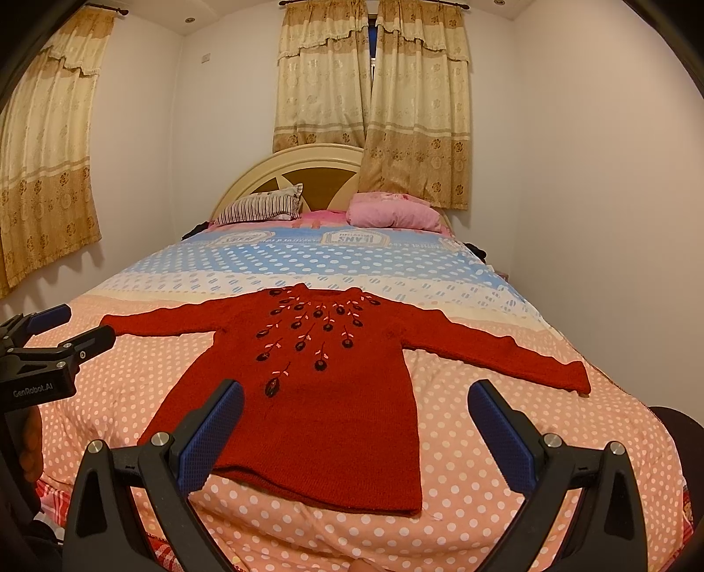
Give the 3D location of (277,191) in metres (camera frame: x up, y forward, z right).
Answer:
(0.840, 1.859, -0.578)

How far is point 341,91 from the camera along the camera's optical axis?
63.08 inches

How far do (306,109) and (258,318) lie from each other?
1877 millimetres

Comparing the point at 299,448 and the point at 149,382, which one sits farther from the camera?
the point at 149,382

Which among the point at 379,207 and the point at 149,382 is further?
the point at 379,207

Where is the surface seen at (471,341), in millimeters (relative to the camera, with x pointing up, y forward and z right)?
(-73, 485, 223)

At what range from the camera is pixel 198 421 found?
0.256 feet

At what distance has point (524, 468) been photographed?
0.200 feet

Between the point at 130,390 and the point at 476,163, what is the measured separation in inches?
90.94

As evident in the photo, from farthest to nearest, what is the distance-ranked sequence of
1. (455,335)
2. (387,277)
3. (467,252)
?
(467,252) → (387,277) → (455,335)

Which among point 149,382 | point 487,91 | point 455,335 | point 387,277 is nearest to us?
point 149,382

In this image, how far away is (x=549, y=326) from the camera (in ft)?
2.05

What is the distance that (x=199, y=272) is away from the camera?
0.81 m

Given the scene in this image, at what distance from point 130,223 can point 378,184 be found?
2.00 m

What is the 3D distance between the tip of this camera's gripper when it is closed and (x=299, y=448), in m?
0.21

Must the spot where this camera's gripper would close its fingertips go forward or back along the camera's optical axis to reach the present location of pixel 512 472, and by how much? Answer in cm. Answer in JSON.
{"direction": "back", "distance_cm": 6.2}

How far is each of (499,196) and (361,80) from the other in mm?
1417

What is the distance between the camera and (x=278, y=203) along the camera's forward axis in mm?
1726

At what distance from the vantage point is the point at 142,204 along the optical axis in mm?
1637

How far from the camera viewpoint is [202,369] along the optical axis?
38.8cm

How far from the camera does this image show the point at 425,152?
1.73 metres

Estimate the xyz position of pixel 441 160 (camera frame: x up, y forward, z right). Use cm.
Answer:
(105.3, 173.2, 63.4)

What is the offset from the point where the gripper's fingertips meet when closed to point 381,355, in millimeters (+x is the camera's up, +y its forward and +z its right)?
(-49, 309, 43)

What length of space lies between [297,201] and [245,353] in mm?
1652

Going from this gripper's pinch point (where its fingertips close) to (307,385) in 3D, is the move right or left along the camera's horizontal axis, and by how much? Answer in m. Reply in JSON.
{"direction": "left", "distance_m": 0.069}

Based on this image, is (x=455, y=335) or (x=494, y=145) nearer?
(x=455, y=335)

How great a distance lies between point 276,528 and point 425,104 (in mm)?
2272
